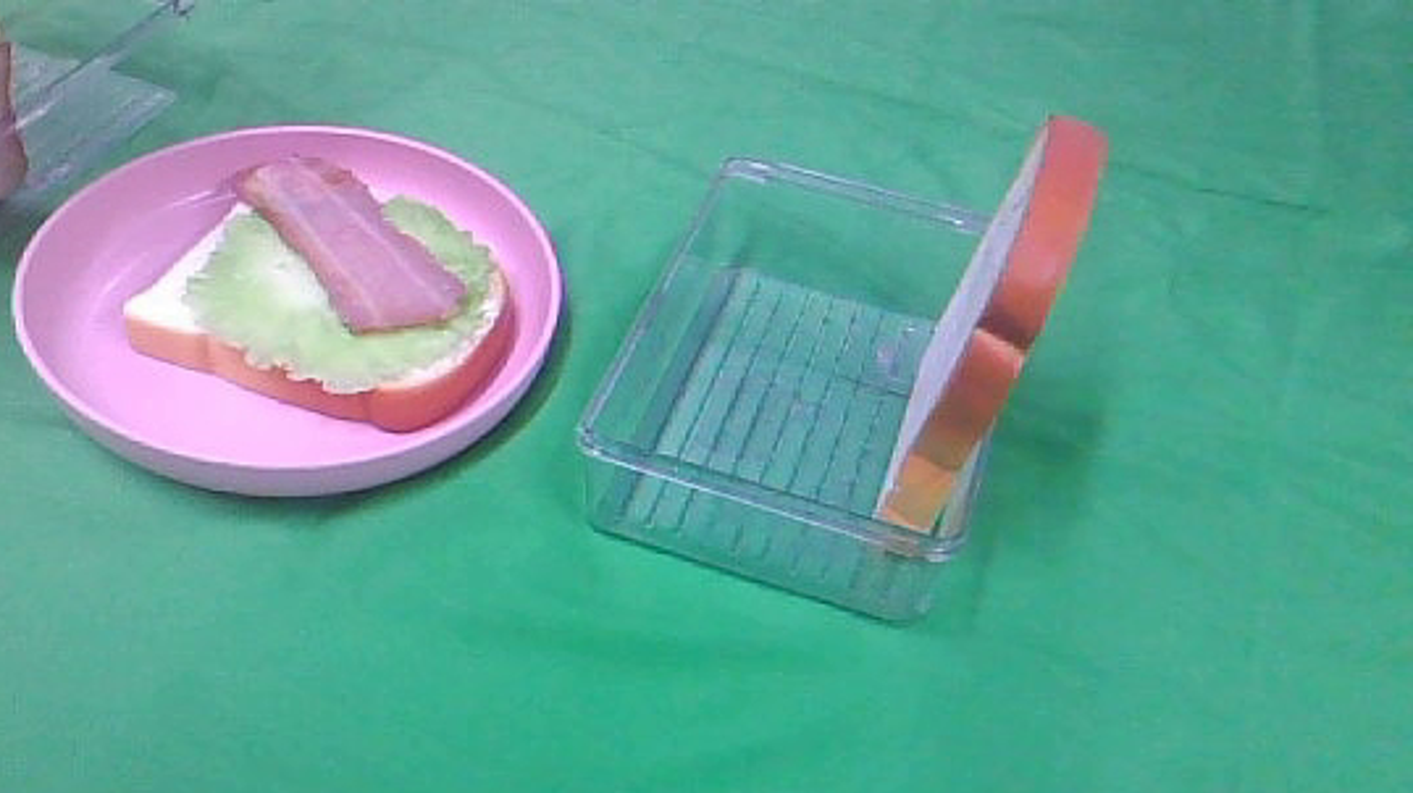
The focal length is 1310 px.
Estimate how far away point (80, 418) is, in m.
0.460
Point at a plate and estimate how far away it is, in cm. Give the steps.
Pixel: (190, 426)
Endpoints: (14, 311), (558, 311)
Apparent size = 558 − 14 = 544 px
True size ≈ 20.2 cm
Depth = focal length × true size ÷ apparent size = 1310 × 20.2 ÷ 544 = 48.6 cm
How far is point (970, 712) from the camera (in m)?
0.428
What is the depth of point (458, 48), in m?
0.687
